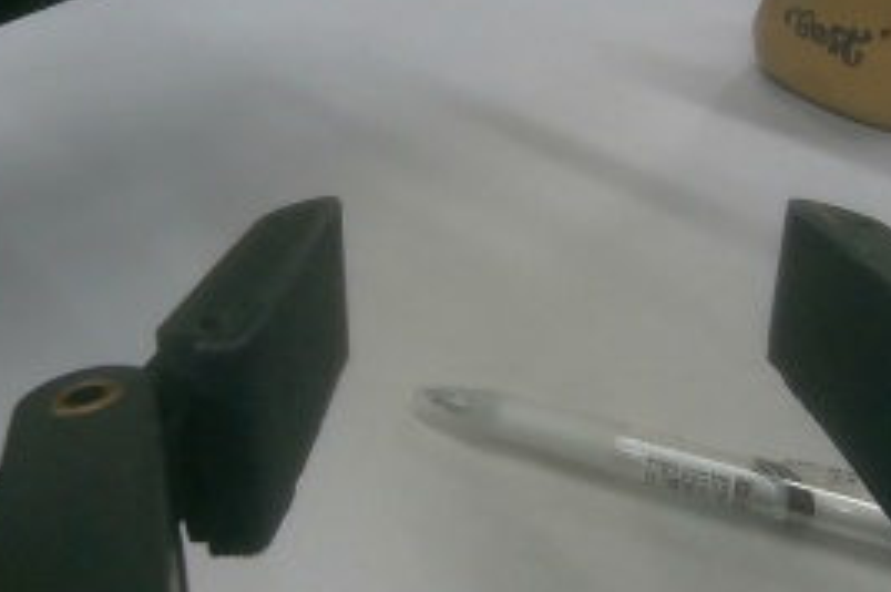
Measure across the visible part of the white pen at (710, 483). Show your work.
Actual span ≈ 1.2 cm
Endpoints: (705, 503), (719, 452)
Apparent span = √((719 - 705)² + (503 - 452)²) = 53 px
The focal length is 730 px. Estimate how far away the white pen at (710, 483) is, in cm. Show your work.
Depth = focal length · actual span / apparent span = 730 · 1.2 / 53 = 16.5 cm
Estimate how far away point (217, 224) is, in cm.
26.3
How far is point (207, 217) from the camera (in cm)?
26.7
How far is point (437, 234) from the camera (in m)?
0.24
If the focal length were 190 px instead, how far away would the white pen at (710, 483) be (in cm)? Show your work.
Depth = focal length · actual span / apparent span = 190 · 1.2 / 53 = 4.3 cm
